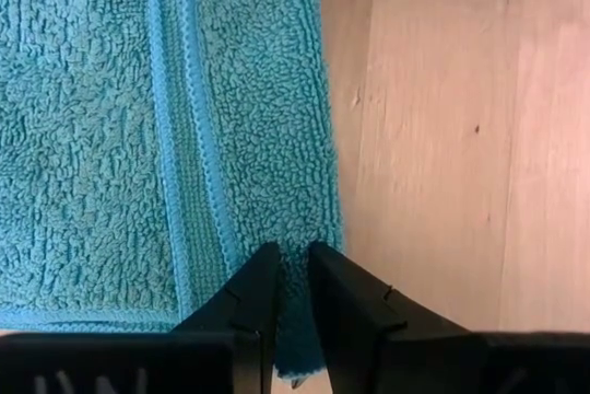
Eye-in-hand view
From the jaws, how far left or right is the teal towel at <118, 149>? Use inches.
I'd say 2.0 inches to the left.
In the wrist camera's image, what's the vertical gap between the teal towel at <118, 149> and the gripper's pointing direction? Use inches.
Approximately 1.3 inches up.
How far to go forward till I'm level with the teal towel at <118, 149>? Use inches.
It's 0.3 inches.
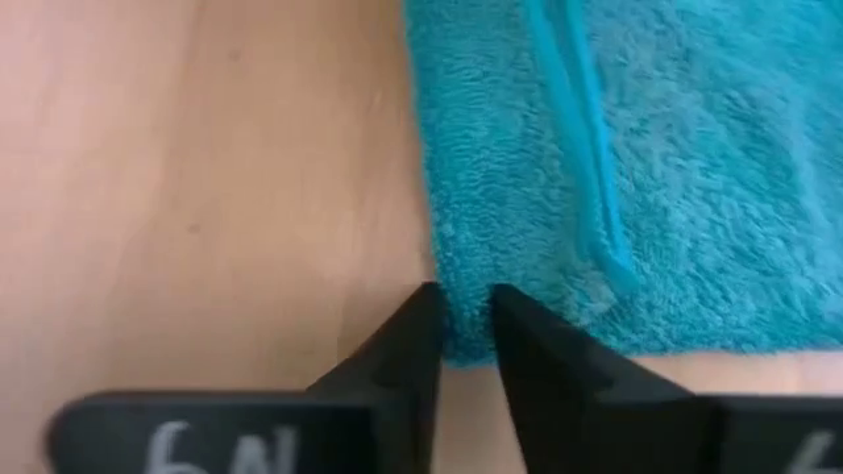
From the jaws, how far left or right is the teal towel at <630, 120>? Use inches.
I'd say 1.8 inches to the right.
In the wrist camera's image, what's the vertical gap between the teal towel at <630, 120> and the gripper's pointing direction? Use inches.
Approximately 1.8 inches up.
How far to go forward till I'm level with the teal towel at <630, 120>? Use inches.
It's 1.0 inches.
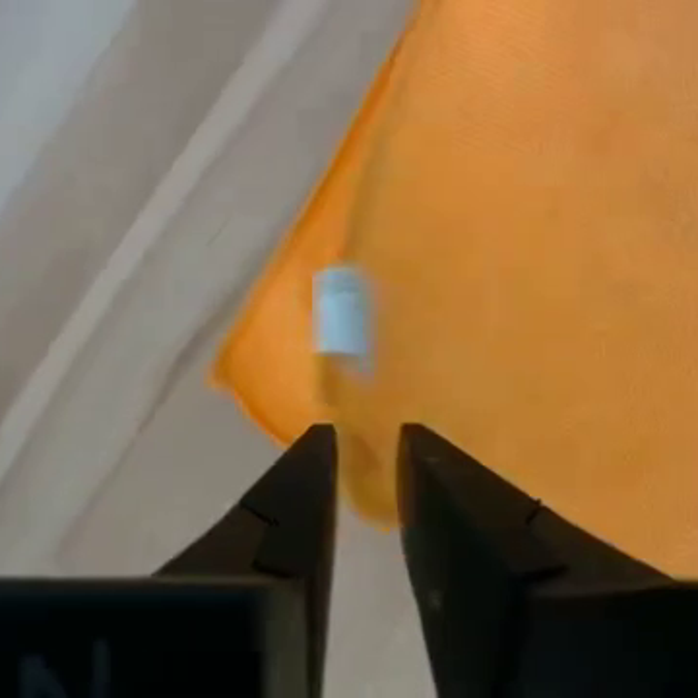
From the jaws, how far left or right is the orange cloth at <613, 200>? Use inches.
I'd say 3.4 inches to the right.
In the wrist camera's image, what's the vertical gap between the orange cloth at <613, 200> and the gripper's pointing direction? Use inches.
Approximately 1.3 inches up.
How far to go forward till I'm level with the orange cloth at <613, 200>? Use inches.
It's 4.0 inches.
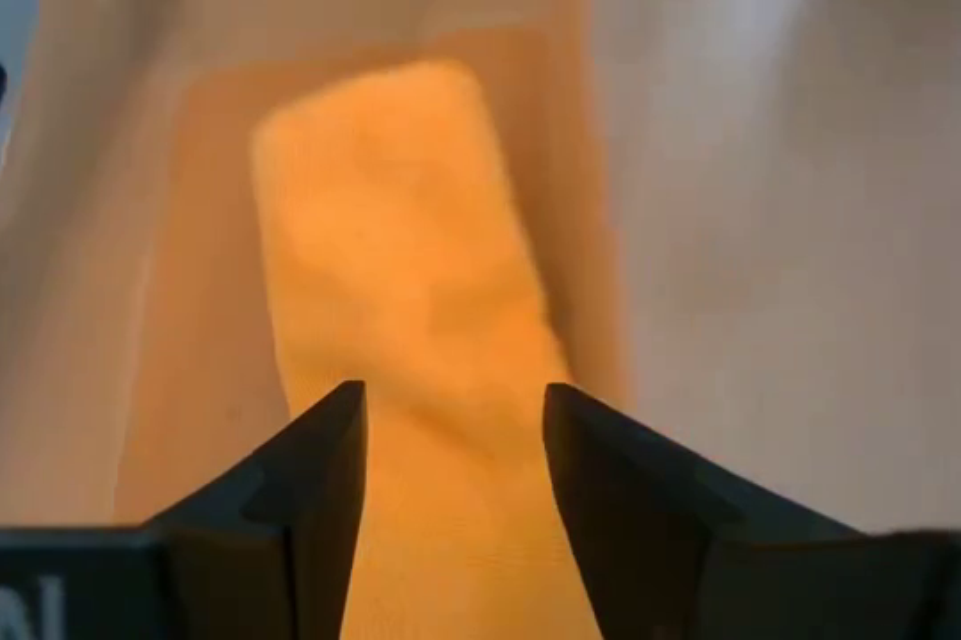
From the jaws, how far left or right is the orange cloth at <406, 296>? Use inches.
I'd say 0.5 inches to the left.
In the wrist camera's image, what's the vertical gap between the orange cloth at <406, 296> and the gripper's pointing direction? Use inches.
Approximately 0.2 inches up.
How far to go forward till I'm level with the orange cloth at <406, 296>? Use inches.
It's 2.4 inches.
